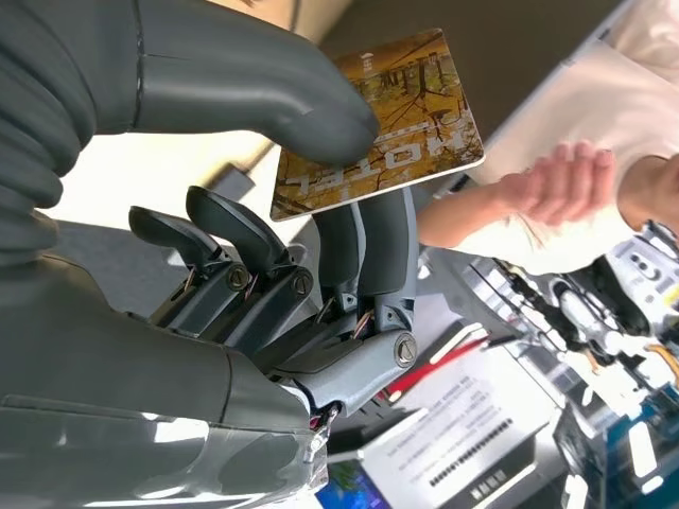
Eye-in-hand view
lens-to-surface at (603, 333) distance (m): 1.75
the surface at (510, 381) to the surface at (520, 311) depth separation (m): 2.06
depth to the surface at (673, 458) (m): 3.35
